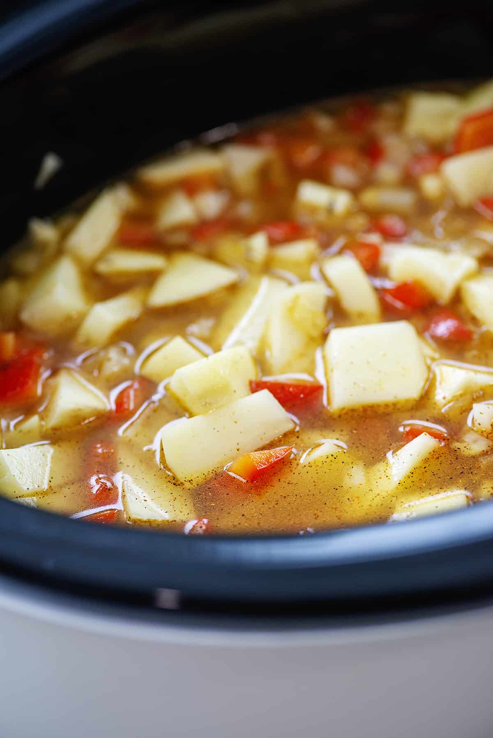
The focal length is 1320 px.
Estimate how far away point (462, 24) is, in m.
0.35
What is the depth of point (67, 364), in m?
0.29
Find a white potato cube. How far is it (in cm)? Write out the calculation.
Position in the image: (223, 434)
Edge pixels: (165, 459), (284, 409)
Size in the image = √((284 - 165)² + (459 - 409)²) = 129 px
True size ≈ 2.5 cm
Depth = focal length × true size / size in the image = 1320 × 2.5 / 129 = 25.6 cm
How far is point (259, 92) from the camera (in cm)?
35.5
